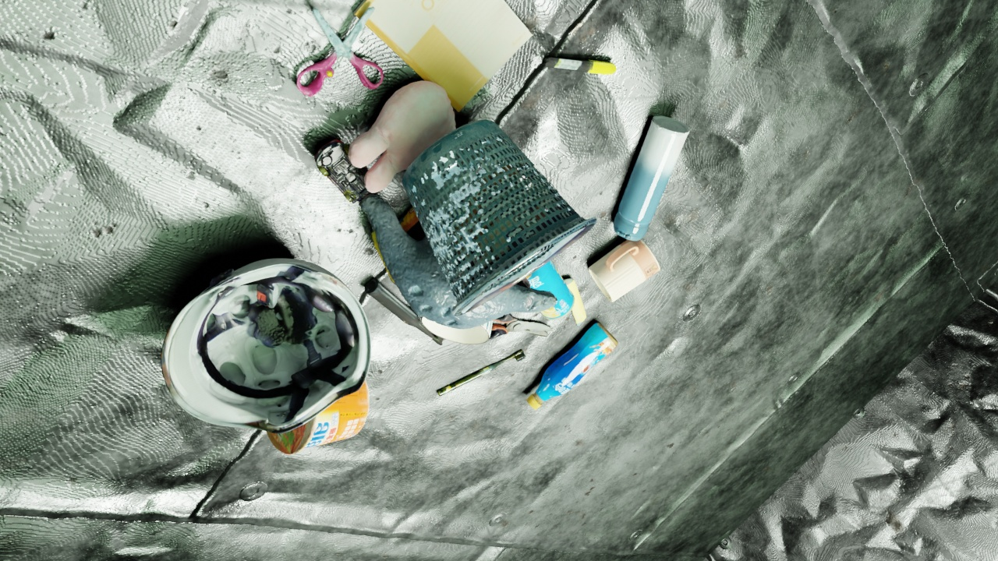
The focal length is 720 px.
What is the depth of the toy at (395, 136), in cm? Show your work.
Endpoints: (354, 166), (445, 90)
True size ≈ 15.5 cm
Size in the image = √((445 - 354)² + (166 - 90)²) = 119 px
Depth = focal length · true size / size in the image = 720 · 15.5 / 119 = 93.8 cm
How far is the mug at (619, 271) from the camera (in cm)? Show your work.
Endpoints: (597, 287), (650, 250)
True size ≈ 11.8 cm
Size in the image = √((650 - 597)² + (287 - 250)²) = 65 px
Depth = focal length · true size / size in the image = 720 · 11.8 / 65 = 130.7 cm
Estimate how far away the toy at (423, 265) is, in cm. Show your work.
Endpoints: (359, 201), (547, 309)
True size ≈ 32.1 cm
Size in the image = √((547 - 359)² + (309 - 201)²) = 217 px
Depth = focal length · true size / size in the image = 720 · 32.1 / 217 = 106.5 cm
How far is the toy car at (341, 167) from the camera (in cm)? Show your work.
Endpoints: (324, 144), (357, 201)
True size ≈ 8.7 cm
Size in the image = √((357 - 324)² + (201 - 144)²) = 66 px
Depth = focal length · true size / size in the image = 720 · 8.7 / 66 = 94.9 cm
